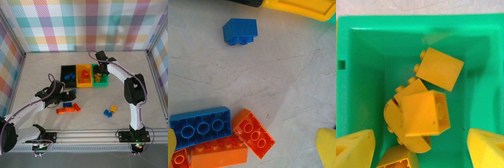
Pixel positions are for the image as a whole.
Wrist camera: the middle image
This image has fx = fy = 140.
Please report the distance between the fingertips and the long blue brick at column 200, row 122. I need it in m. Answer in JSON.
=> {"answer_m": 0.08}
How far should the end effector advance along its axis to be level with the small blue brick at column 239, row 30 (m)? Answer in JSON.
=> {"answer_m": 0.10}
